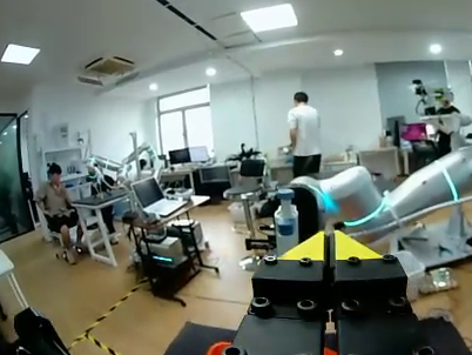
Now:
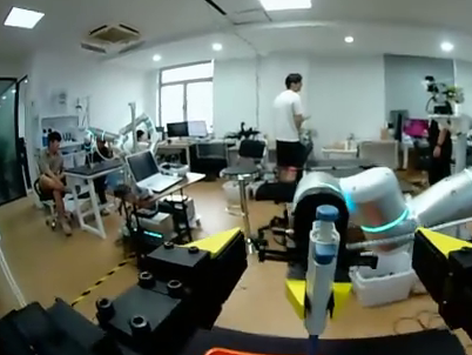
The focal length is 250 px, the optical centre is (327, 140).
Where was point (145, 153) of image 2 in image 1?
[149, 180]
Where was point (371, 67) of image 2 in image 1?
[364, 77]
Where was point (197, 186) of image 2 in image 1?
[203, 210]
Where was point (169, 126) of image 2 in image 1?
[171, 153]
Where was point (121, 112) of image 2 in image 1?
[122, 142]
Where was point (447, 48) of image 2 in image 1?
[436, 50]
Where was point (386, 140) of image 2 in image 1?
[386, 147]
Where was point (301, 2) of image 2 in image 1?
[287, 21]
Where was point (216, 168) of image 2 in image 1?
[220, 190]
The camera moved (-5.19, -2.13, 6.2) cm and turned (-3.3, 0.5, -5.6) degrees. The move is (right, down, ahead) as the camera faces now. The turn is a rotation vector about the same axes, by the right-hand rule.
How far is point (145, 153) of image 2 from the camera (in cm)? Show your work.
In image 1: (149, 180)
Lens distortion: too large to triangulate
Depth ≈ 169.9 cm
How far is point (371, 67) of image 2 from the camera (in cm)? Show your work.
In image 1: (364, 77)
Lens distortion: small
With the camera's turn undone = (364, 77) rotated by (3.3, -0.5, 5.6) degrees = (369, 65)
Shift in x = 369 − 371 = -2 px, too small to triangulate
Depth ≈ 501.5 cm
